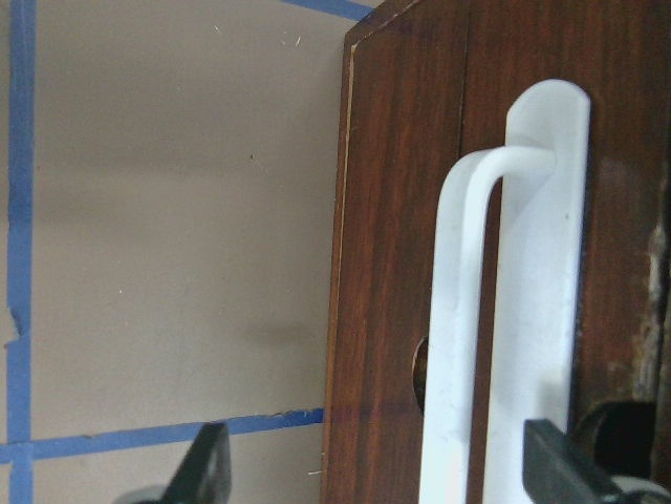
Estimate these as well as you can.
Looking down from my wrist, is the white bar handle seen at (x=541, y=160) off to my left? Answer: no
